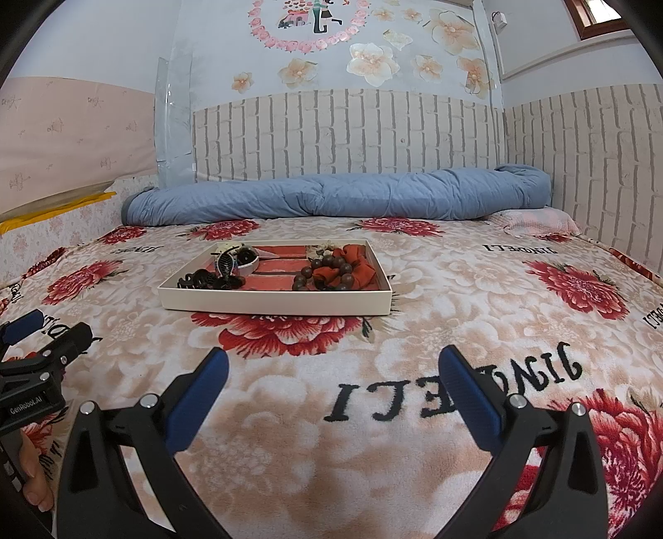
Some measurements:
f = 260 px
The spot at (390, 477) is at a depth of five inches.
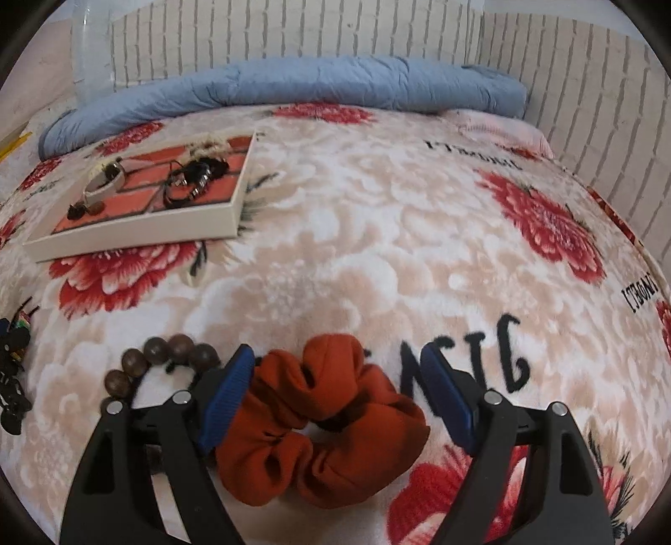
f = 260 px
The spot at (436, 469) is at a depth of four inches.
